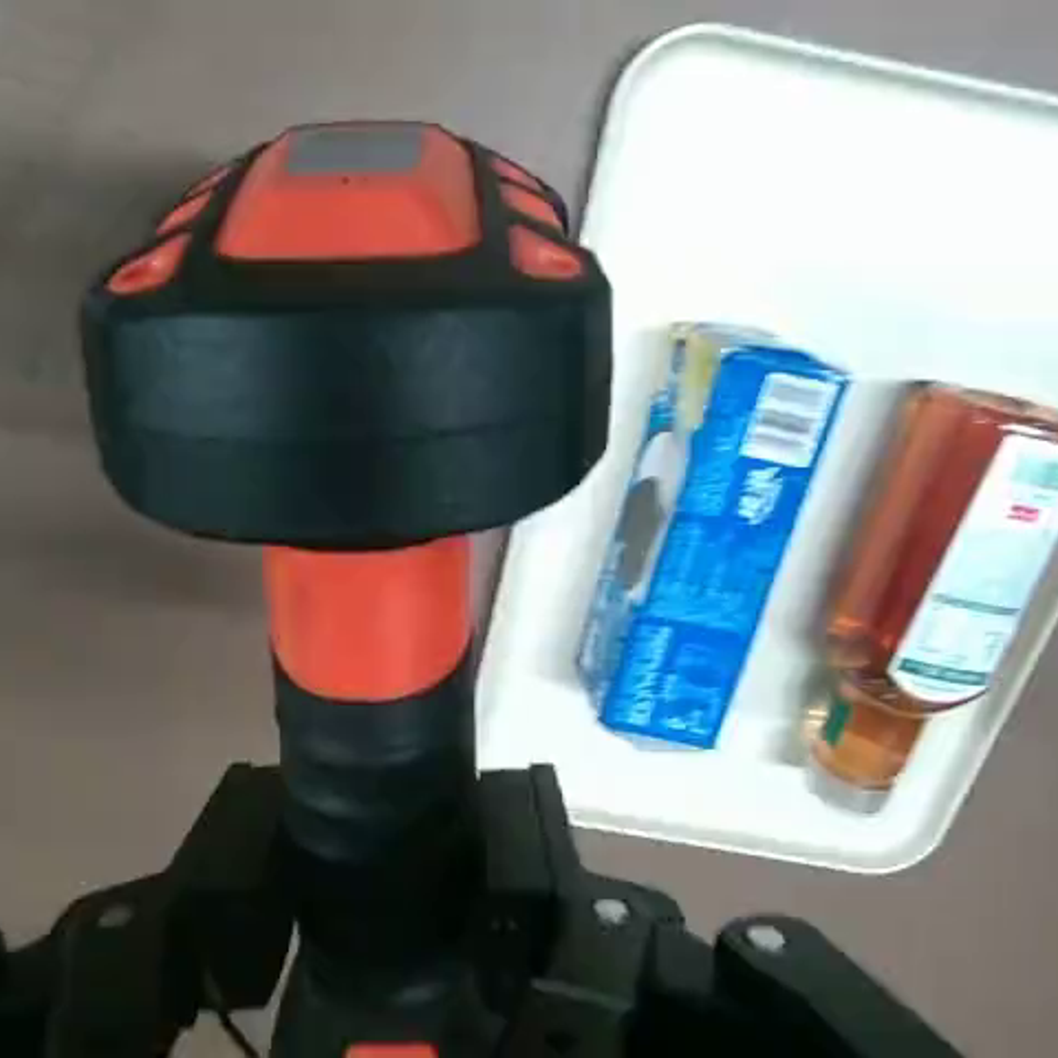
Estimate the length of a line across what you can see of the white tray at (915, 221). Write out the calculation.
Real size ≈ 38.7 cm
Edges: (747, 851), (920, 70)
Size in the image = √((920 - 747)² + (851 - 70)²) = 800 px
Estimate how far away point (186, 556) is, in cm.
42.2
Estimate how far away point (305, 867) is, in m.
0.114
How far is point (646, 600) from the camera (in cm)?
35.9
